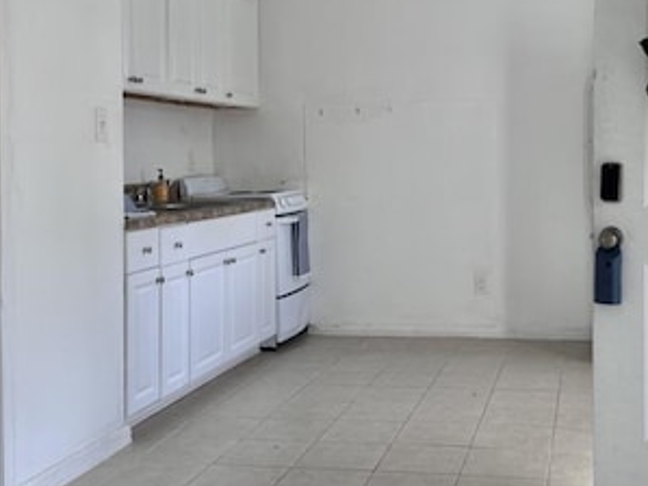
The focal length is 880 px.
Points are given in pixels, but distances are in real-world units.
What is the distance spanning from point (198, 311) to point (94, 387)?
0.99 meters

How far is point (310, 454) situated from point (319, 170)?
107 inches

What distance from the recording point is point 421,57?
5.68m

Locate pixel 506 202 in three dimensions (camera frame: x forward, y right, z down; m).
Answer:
(5.61, 1.18, -0.26)

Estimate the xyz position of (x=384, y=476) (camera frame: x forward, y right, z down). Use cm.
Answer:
(332, 23, 86)

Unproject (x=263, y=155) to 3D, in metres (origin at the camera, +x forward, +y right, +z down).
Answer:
(6.06, -0.41, -0.60)

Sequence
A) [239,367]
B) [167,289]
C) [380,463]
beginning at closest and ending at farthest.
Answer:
[380,463]
[167,289]
[239,367]

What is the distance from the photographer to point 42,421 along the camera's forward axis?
3.22 meters

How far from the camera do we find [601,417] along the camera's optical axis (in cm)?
283

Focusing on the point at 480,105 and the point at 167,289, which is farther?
the point at 480,105

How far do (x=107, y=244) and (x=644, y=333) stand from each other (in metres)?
2.08

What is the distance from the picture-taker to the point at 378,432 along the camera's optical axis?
3.84 metres

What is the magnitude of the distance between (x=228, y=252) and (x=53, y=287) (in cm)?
160

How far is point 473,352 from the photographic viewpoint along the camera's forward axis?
17.4 ft

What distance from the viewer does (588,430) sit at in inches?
148

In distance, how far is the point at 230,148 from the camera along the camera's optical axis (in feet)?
20.1

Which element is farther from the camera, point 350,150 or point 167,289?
point 350,150

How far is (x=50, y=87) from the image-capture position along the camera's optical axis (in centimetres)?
321

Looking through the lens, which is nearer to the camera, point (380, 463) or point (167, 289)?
point (380, 463)

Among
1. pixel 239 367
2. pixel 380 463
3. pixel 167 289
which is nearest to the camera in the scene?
pixel 380 463

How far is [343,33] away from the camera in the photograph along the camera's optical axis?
19.1ft

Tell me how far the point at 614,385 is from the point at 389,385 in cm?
193

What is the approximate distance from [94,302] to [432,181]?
2794 millimetres
